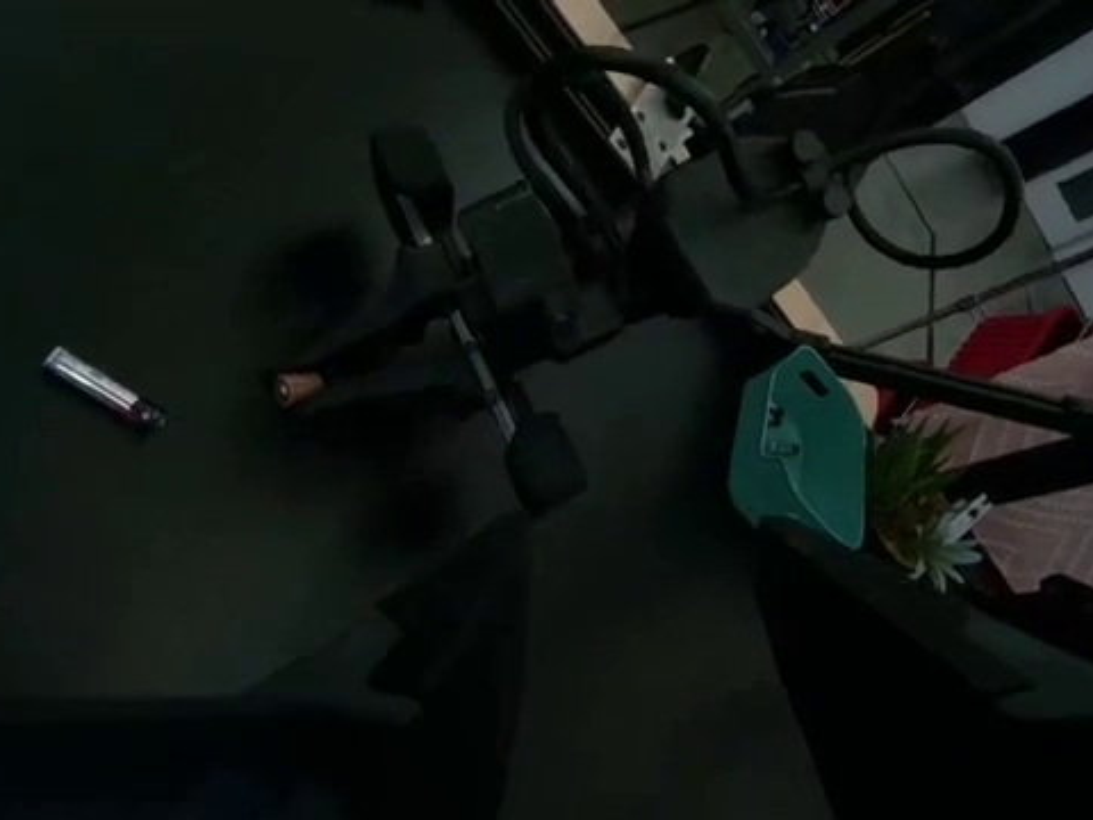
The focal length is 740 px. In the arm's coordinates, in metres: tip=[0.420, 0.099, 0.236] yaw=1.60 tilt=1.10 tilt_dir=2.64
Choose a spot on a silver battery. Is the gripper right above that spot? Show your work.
Silver battery: at (103, 388)
Going straight down, the gripper lands at: (129, 719)
Offset right in the image ~ -0.044 m
Offset up in the image ~ 0.111 m
Image right, in the arm's axes = (cos(yaw), sin(yaw)) = (cos(1.60), sin(1.60)) = (-0.029, 1.000)
Image up, in the arm's axes = (-sin(yaw), cos(yaw)) = (-1.000, -0.029)
Move = offset right * image right + offset up * image up = -0.044 * (-0.029, 1.000) + 0.111 * (-1.000, -0.029) = (-0.110, -0.047) m
Target = tip + move = (0.420, 0.099) + (-0.110, -0.047) = (0.310, 0.052) m
Distance to move = sqrt((-0.110)**2 + (-0.047)**2) = 0.120 m
Lined up (within 0.02 m)? 0.120 >= 0.02, so no
